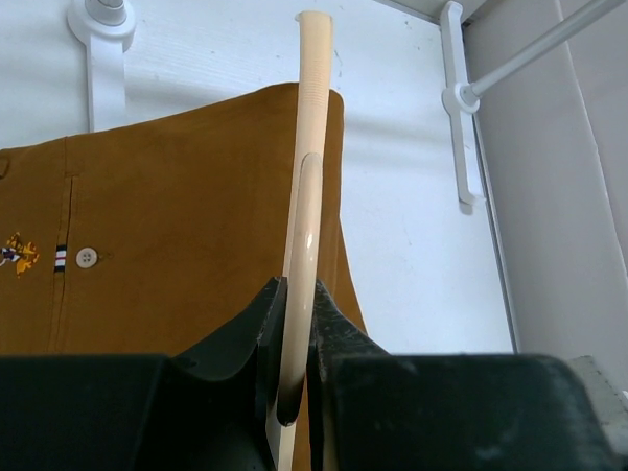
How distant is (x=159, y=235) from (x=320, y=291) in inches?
8.43

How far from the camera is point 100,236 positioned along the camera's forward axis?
298 millimetres

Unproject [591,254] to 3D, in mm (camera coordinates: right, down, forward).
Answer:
(402, 27, 588)

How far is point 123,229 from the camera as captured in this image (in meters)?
0.302

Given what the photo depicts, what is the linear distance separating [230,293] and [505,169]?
58.9cm

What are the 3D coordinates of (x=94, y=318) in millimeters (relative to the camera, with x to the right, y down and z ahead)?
(-153, 58, 281)

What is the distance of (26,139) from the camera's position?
0.354 m

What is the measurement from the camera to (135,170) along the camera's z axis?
315mm

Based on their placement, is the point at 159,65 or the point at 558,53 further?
the point at 558,53

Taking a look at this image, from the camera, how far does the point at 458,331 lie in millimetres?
569

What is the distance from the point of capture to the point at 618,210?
22.14 inches

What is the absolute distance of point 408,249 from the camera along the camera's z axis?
0.555 m

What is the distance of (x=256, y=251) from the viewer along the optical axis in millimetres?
307

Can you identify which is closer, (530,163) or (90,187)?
(90,187)

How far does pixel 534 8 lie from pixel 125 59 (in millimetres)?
639

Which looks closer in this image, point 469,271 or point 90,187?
point 90,187

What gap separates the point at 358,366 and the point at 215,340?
0.061 metres
